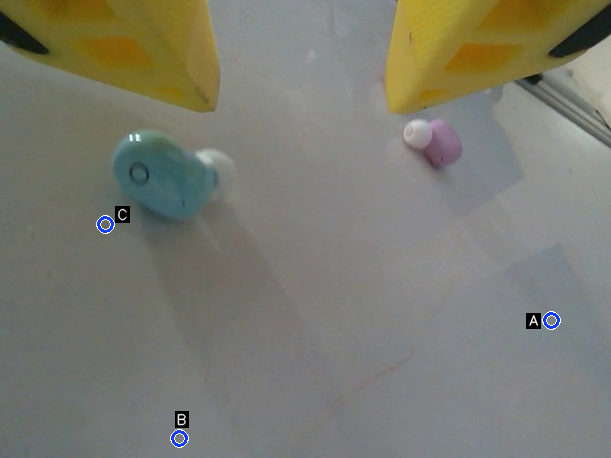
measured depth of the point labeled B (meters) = 0.066
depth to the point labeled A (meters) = 0.162
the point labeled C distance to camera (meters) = 0.078
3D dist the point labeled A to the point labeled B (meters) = 0.161
